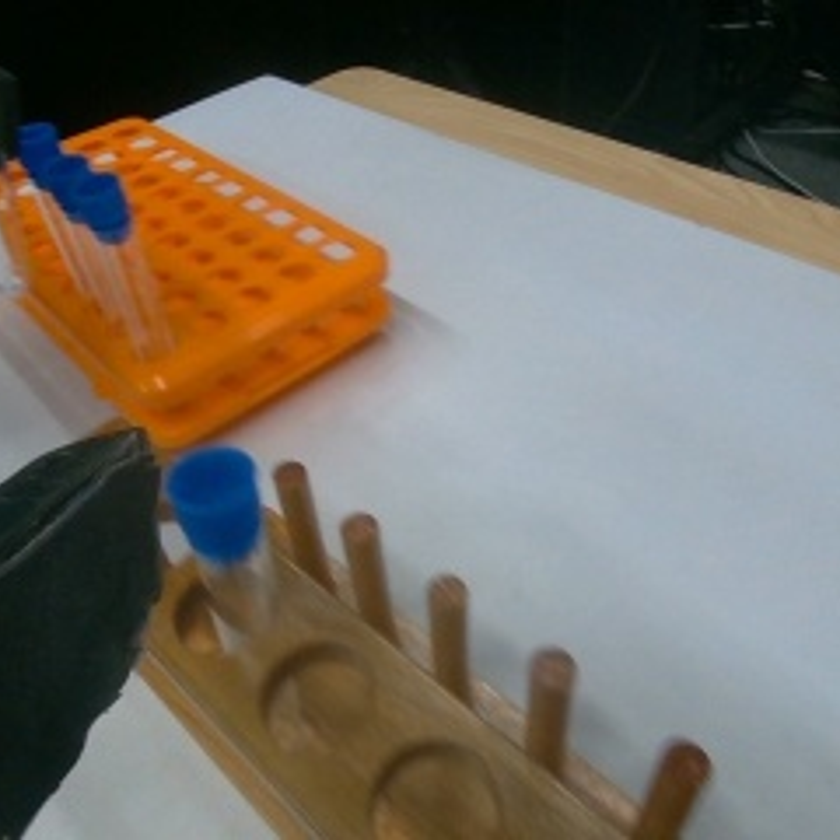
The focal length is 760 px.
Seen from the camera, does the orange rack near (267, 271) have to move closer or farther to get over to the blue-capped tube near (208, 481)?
Closer
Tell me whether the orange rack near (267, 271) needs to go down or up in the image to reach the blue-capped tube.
Down
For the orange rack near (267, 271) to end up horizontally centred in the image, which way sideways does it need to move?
Right
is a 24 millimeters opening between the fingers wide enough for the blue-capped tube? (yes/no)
Yes
